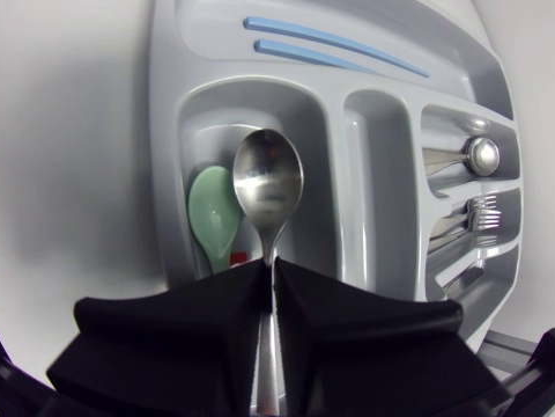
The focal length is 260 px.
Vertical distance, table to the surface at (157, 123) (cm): 3.1
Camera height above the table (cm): 12.3
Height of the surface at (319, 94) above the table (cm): 3.9
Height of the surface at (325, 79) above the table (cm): 3.9
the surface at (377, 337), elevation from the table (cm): 9.6
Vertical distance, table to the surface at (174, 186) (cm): 3.1
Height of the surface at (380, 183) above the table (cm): 2.0
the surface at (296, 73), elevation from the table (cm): 3.8
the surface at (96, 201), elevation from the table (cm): 0.0
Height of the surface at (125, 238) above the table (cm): 0.0
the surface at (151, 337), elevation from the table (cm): 8.1
